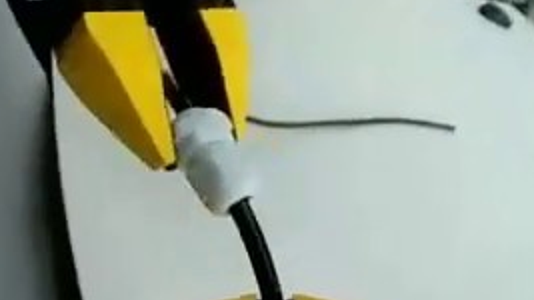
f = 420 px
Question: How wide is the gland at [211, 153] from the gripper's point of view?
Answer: roughly 0.019 m

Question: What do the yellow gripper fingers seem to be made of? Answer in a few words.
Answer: Hard yellow plastic

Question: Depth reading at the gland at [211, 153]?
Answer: Close to 0.120 m.

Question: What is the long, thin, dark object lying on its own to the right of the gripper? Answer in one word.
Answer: Cable

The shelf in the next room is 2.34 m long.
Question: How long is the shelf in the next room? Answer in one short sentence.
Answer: The shelf is 2.34 m long.

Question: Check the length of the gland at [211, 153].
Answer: 0.031 m end to end.

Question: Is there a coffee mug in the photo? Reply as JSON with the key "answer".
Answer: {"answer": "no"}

